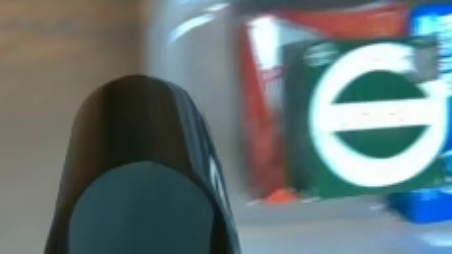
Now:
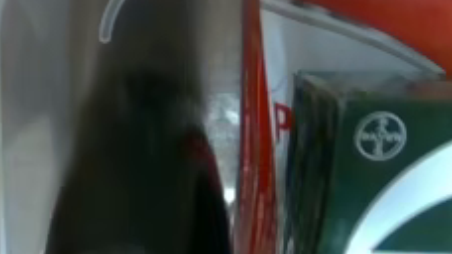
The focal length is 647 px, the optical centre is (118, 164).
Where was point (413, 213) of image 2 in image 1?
[337, 86]
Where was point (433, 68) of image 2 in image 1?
[331, 43]
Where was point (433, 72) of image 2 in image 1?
[331, 44]
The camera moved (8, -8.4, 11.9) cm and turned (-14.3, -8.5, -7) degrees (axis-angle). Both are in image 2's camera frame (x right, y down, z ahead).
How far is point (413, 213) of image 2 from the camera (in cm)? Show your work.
In image 1: (337, 86)
Lens distortion: small
Corrected for the turn = (337, 86) rotated by (14.3, 8.5, 7) degrees = (488, -60)
Parallax in y = -60 - 213 = -273 px
Pixels from centre = -60 - 164 = -224 px
Depth = (focal length * move down - pixels from centre * move ahead) / parallax = (647 * (-8.4) - (-224) * 11.9) / (-273) = (-5434.8 - (-2665.6)) / (-273) = -2769.2 / (-273) = 10.1 cm
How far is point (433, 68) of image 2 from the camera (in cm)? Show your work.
In image 1: (331, 43)
Lens distortion: small
Corrected for the turn = (331, 43) rotated by (14.3, 8.5, 7) degrees = (493, -112)
Parallax in y = -112 - 68 = -180 px
Pixels from centre = -112 - 164 = -276 px
Depth = (focal length * move down - pixels from centre * move ahead) / parallax = (647 * (-8.4) - (-276) * 11.9) / (-180) = (-5434.8 - (-3284.4)) / (-180) = -2150.4 / (-180) = 11.9 cm
